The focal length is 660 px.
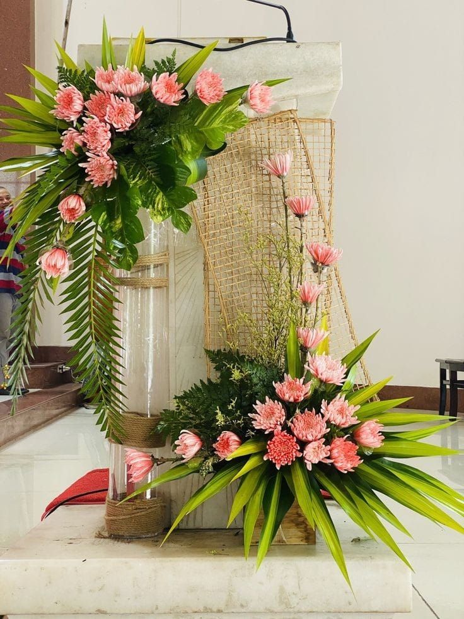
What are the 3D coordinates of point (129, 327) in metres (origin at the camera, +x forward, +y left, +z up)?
(1.31, 0.20, -0.04)

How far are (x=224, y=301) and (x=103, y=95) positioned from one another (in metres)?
0.46

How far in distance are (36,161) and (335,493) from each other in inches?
30.2

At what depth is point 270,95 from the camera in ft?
3.70

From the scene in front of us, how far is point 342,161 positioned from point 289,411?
554cm

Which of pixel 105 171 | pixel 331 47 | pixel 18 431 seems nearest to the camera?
pixel 105 171

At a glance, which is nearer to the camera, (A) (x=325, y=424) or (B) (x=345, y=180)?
(A) (x=325, y=424)

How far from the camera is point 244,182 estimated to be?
1.37 metres

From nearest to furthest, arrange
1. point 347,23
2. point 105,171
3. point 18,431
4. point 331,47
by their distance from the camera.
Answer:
point 105,171 → point 331,47 → point 18,431 → point 347,23

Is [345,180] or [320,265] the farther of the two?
[345,180]

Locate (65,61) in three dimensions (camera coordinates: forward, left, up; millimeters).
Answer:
(1216, 308, 457)

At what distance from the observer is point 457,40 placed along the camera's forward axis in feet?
20.0

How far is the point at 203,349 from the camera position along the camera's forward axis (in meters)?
1.35

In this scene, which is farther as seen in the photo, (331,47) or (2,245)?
(2,245)

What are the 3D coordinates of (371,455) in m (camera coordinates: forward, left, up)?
(1.18, -0.25, -0.26)

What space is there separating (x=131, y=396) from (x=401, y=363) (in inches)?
204

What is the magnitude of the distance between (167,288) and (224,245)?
0.48 feet

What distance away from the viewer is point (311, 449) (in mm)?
1066

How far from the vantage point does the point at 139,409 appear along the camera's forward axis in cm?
130

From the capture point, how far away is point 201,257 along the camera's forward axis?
1.36 meters

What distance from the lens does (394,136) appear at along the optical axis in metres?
6.27

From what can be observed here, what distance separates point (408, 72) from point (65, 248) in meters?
5.89

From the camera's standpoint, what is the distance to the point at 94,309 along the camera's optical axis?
1141 millimetres
